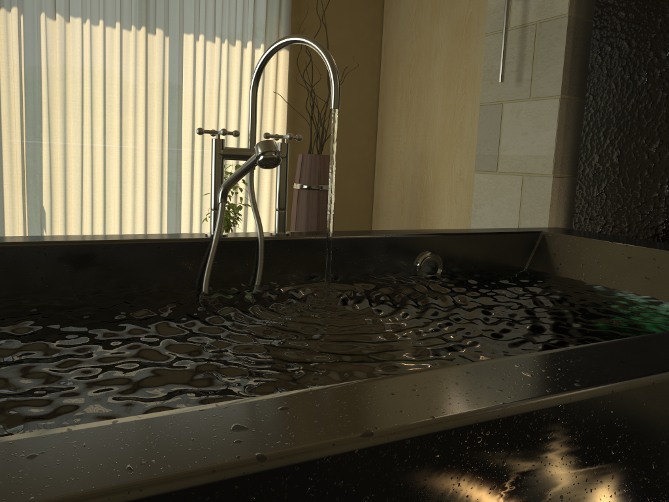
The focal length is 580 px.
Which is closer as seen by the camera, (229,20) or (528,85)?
(528,85)

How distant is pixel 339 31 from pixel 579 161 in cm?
212

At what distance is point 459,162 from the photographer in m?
3.30

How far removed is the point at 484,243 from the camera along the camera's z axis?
5.63ft

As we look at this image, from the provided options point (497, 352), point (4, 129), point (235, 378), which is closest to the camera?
point (235, 378)

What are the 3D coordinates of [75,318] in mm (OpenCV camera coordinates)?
(-464, 137, 1037)

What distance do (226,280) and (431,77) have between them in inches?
101

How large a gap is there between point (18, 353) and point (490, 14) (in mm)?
2416

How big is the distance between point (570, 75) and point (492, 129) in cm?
42

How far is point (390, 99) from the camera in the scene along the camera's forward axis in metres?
3.90

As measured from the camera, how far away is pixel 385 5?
3.92 meters

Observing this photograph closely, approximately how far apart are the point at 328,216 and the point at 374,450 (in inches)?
34.7

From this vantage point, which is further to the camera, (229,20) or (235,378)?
(229,20)

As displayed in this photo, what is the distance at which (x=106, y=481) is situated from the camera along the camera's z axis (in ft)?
1.06

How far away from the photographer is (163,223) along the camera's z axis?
3.40m

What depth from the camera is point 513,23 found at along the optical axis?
2.48 meters

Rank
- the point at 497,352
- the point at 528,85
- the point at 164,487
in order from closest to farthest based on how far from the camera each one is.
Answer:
1. the point at 164,487
2. the point at 497,352
3. the point at 528,85

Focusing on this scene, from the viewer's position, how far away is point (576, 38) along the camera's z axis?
227 centimetres

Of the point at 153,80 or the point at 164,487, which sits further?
the point at 153,80

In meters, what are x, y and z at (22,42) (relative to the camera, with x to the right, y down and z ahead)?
(-1.59, -1.02, 2.95)

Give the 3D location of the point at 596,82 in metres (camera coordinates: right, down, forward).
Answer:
(0.97, -0.59, 2.15)

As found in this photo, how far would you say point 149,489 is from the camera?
1.06 ft

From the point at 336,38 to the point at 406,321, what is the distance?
3.10m
